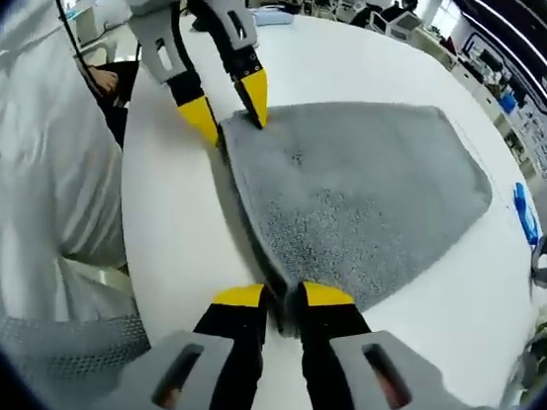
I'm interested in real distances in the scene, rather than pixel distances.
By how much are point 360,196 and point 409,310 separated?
0.360ft

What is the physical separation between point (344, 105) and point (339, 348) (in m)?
0.219

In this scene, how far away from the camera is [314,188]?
153 mm

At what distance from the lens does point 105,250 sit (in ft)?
0.715

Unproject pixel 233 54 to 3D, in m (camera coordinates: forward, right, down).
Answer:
(0.129, -0.031, -0.115)

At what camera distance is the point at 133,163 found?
0.487 feet

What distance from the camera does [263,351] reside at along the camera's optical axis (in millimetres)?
110

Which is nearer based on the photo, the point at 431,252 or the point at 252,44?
the point at 252,44

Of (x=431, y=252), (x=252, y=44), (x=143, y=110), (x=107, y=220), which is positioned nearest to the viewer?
(x=252, y=44)

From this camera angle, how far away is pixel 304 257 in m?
0.131

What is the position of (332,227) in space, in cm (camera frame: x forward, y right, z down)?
(14.1, 4.1, 1.6)

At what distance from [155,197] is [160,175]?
1.9cm

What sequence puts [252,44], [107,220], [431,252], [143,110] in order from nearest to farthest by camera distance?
[252,44] → [431,252] → [143,110] → [107,220]

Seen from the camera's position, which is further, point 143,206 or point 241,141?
point 241,141

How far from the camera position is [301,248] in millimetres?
134

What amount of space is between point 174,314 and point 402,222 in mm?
186

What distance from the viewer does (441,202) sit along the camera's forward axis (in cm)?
17.3

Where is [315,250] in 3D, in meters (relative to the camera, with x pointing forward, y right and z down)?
(0.134, 0.027, 0.030)

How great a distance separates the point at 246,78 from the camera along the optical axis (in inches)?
5.52

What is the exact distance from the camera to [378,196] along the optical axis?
15.9cm

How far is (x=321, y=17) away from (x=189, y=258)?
13.117 ft

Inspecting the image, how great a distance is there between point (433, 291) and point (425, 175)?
0.123 m

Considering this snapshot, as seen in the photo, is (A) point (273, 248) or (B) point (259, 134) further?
(B) point (259, 134)
